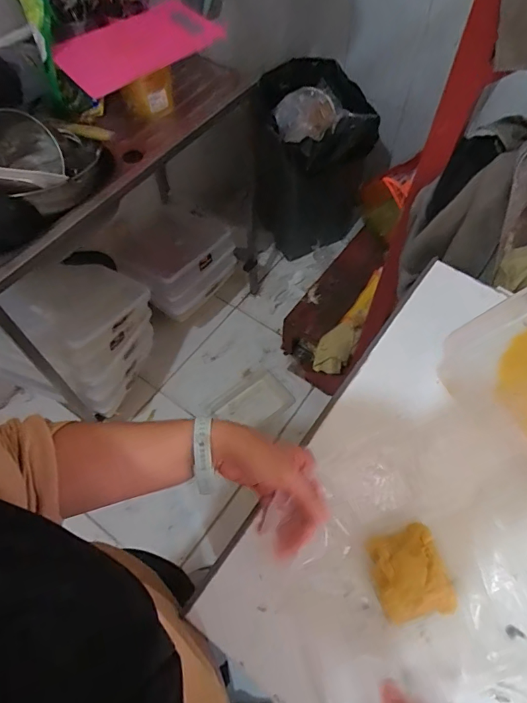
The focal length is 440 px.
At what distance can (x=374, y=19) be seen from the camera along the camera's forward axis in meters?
1.294

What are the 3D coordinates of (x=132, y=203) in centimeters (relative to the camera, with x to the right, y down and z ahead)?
(-40.2, -45.5, 136.6)

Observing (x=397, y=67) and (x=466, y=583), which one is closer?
(x=466, y=583)

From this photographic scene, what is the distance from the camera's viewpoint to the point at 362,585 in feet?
1.384

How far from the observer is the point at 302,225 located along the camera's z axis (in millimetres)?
1636

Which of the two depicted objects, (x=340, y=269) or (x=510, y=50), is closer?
(x=510, y=50)

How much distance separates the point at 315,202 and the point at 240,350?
58.9 cm

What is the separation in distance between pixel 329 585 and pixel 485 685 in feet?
0.476

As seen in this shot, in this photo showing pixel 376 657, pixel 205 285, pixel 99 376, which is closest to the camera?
pixel 376 657

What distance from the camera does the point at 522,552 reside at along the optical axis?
0.412 metres

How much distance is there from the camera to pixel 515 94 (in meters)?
1.236

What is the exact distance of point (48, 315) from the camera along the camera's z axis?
0.989m

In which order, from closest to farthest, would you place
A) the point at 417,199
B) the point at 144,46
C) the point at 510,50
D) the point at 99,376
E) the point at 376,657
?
the point at 376,657 → the point at 510,50 → the point at 417,199 → the point at 144,46 → the point at 99,376

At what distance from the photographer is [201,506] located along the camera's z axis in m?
1.223

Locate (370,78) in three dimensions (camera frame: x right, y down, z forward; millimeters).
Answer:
(345, -876, 1413)

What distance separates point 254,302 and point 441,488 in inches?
48.26

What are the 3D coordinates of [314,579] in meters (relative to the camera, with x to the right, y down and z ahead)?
(0.049, 0.217, 0.420)

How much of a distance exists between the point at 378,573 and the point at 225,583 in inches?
5.75

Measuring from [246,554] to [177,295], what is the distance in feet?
3.024

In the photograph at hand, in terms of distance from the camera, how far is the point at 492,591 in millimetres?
417

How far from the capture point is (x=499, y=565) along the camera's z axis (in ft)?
1.372

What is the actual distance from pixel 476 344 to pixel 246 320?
1076mm

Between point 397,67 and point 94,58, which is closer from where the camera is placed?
point 94,58
